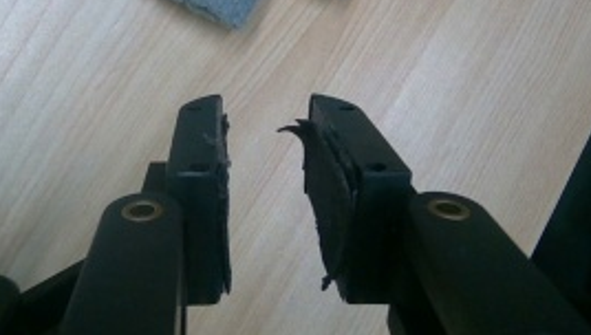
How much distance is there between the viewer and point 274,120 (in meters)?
0.191

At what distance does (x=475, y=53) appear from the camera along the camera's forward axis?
21.5cm

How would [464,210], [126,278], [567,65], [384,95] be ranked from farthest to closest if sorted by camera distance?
[567,65]
[384,95]
[464,210]
[126,278]

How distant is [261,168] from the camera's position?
0.618 ft

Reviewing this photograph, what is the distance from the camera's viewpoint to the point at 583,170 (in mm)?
228

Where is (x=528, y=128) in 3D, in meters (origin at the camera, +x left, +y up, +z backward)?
(-0.099, 0.017, -0.219)

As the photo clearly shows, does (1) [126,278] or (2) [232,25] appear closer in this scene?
(1) [126,278]

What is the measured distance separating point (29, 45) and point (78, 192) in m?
0.060

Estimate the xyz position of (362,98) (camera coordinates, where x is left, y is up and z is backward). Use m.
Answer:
(-0.027, 0.029, -0.201)

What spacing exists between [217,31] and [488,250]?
0.478 feet

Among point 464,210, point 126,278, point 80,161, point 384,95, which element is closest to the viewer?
point 126,278

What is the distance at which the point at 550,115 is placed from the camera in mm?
222

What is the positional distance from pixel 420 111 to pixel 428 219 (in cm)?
13.7

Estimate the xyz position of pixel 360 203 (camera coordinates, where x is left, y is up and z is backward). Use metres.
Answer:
(-0.010, -0.006, -0.082)

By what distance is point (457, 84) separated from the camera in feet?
0.696

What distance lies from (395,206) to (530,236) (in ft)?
0.517

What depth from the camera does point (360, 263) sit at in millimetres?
86

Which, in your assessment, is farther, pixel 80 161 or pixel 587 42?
pixel 587 42

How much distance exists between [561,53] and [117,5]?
193 mm

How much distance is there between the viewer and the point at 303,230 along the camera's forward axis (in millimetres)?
191

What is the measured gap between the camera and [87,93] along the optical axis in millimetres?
173

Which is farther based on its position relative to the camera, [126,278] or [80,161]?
[80,161]

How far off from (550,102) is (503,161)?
36 mm
